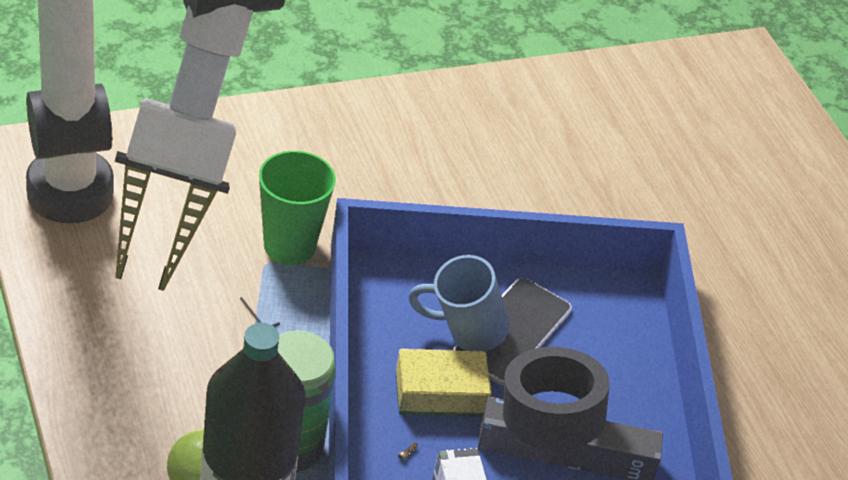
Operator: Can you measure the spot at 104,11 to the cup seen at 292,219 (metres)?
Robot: 1.55
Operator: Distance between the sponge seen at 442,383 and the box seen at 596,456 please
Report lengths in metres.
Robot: 0.18
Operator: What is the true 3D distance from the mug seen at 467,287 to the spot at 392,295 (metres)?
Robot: 0.10
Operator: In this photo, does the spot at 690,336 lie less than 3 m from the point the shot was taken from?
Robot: Yes.
